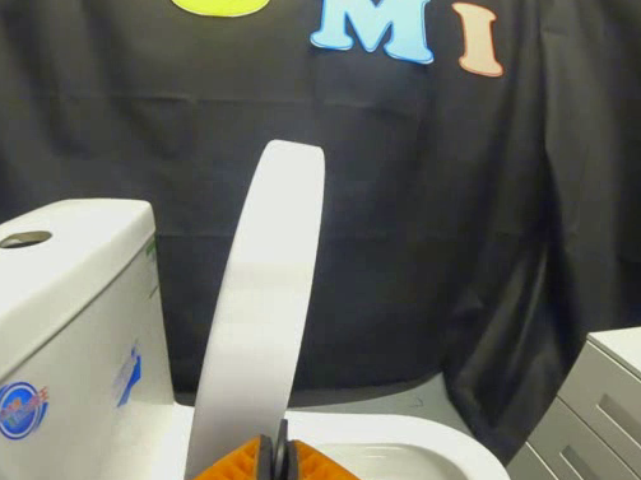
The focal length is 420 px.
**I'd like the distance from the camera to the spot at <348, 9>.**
Its depth is about 0.983 m.

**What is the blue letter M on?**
The black curtain

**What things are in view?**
A white toilet with a raised lid or seat, a black curtain with colorful letters, a drawer unit and an orange-and-black gripper.

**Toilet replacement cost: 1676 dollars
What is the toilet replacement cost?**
1676 dollars

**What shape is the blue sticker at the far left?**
Round

